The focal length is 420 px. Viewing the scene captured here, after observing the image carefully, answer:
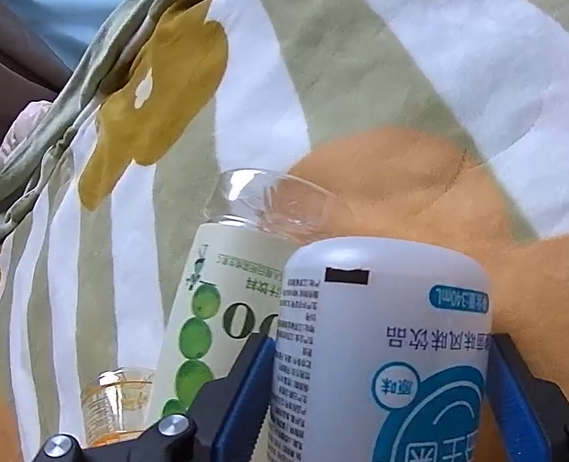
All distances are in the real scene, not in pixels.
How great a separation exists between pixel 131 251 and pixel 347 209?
195 mm

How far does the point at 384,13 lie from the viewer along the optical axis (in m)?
0.218

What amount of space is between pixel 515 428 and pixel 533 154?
0.339 feet

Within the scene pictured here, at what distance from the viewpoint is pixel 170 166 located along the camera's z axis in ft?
1.024

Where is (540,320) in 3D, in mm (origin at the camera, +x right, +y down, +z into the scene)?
(80, 29, 113)

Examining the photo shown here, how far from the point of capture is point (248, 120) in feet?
0.883

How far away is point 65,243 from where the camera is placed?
1.352 ft

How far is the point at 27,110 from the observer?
633 mm

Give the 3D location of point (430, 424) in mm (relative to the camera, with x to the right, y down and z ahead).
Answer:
(32, 45, 84)

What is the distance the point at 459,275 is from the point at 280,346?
49 mm

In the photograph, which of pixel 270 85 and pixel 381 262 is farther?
pixel 270 85

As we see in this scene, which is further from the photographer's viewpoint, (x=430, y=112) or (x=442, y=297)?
(x=430, y=112)

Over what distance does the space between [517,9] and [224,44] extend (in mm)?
242

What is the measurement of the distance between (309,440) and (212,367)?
0.168 feet

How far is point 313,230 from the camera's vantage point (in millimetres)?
154

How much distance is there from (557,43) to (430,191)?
8.9 cm

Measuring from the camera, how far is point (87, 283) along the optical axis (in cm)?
34.9

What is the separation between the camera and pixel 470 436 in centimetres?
8.9

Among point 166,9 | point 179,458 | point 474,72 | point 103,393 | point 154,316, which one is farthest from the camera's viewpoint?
point 166,9

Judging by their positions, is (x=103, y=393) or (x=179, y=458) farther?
(x=103, y=393)

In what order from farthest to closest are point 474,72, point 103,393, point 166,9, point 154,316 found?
point 166,9
point 154,316
point 103,393
point 474,72

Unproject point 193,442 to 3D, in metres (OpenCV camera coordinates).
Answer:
(-0.021, 0.043, 0.078)

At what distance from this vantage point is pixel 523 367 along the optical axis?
0.086 metres
